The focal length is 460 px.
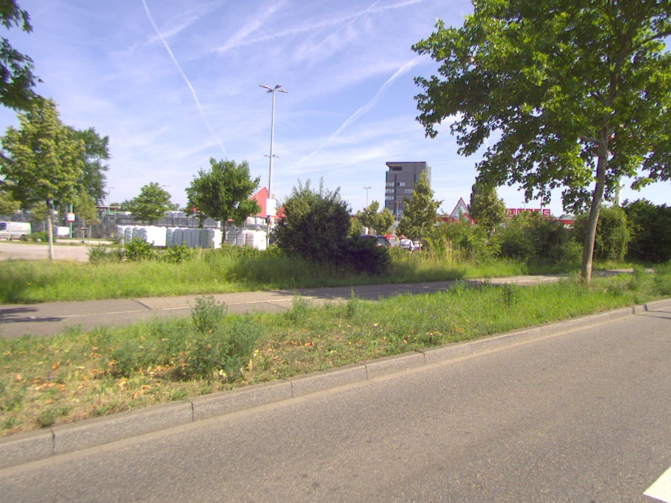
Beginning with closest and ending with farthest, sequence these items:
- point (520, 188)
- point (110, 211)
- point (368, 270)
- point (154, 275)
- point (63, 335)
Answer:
point (63, 335)
point (154, 275)
point (520, 188)
point (368, 270)
point (110, 211)

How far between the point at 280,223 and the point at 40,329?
10.7 meters

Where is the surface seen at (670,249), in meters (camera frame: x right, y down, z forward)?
(26.79, -0.15, 35.24)

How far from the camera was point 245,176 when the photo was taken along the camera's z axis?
3610 centimetres

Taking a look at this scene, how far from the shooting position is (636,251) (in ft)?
112

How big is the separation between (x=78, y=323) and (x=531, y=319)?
781 cm

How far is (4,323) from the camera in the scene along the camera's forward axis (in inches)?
307

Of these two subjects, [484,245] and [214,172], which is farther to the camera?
[214,172]

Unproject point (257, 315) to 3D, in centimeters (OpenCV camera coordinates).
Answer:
(-145, 114, 859)

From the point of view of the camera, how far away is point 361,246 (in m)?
17.2

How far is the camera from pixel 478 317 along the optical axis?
26.1 ft

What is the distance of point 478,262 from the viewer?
21.3 meters

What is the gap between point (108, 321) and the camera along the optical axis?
27.0 feet

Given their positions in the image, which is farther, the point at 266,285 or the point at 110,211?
the point at 110,211

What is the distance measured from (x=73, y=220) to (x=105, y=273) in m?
79.9

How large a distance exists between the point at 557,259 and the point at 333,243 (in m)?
17.8

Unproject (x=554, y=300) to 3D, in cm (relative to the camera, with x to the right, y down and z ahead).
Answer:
(460, 99, 935)

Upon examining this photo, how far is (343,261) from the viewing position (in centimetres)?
1840

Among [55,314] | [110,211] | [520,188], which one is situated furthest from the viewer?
[110,211]

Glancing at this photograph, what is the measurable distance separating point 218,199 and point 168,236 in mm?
7231

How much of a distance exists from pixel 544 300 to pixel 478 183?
7150 millimetres

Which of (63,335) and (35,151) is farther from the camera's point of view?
(35,151)

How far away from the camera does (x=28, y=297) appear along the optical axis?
1015cm
